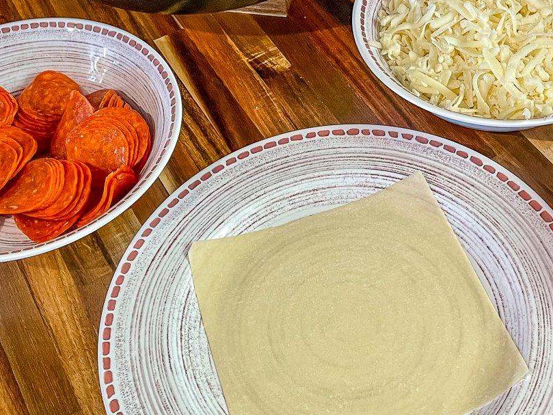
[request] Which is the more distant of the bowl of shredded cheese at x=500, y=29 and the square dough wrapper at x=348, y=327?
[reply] The bowl of shredded cheese.
